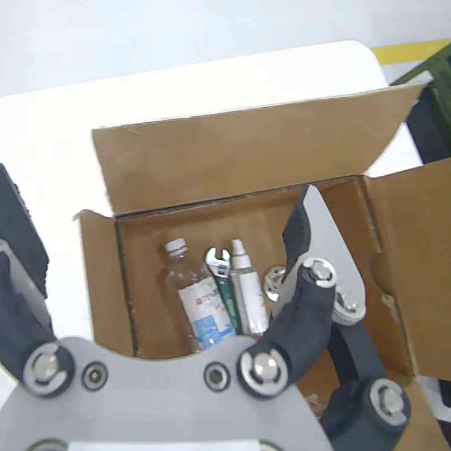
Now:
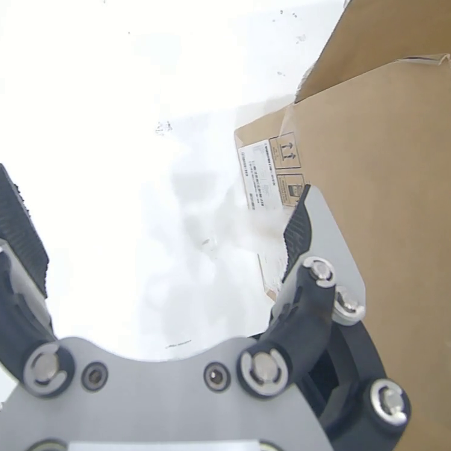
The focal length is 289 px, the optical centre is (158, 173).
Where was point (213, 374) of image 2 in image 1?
on the gripper
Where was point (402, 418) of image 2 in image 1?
on the gripper
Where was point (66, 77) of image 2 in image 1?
[71, 192]
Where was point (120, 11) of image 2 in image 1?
hidden
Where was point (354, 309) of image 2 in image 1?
on the gripper
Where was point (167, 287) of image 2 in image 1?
hidden
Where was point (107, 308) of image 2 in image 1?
hidden
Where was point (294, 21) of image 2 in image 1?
hidden
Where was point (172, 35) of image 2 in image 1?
hidden
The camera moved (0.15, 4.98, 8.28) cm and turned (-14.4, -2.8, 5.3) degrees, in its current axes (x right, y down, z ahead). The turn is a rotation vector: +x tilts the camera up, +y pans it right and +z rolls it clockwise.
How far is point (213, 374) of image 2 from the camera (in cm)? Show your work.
In image 1: it moves with the camera, so can't triangulate
Depth by eye ≈ 6.0 cm
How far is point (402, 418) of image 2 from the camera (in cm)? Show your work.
In image 1: it moves with the camera, so can't triangulate
Depth by eye ≈ 6.0 cm
